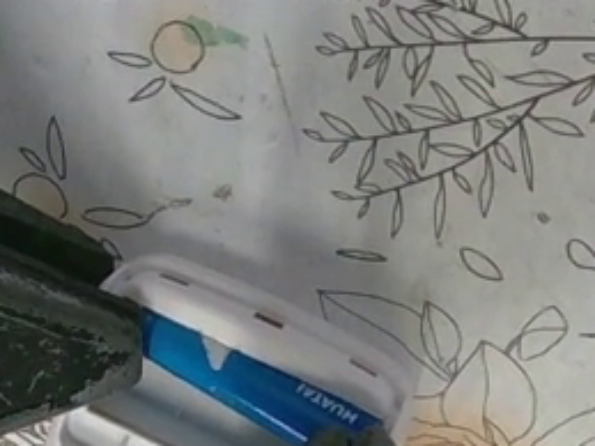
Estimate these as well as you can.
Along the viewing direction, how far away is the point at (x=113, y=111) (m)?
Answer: That's 0.163 m.
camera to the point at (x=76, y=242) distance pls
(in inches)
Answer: Approximately 6.1 in.
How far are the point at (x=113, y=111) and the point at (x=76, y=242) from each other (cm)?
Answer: Roughly 2.2 cm in a straight line.
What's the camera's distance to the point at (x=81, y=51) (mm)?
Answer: 162 mm.
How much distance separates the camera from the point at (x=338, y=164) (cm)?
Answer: It's about 15.5 cm away.
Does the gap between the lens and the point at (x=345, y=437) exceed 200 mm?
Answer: No
